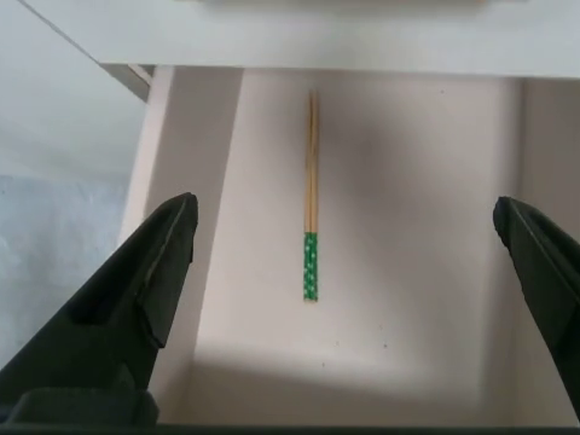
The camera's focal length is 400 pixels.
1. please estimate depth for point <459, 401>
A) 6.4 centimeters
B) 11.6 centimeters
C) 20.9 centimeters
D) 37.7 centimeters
D
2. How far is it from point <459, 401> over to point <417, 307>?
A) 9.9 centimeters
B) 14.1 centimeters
A
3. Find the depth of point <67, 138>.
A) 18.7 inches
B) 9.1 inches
A
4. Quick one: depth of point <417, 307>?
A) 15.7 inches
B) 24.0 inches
A
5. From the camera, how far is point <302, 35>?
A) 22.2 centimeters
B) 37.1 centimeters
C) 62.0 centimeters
A
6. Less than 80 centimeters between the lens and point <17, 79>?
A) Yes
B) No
A
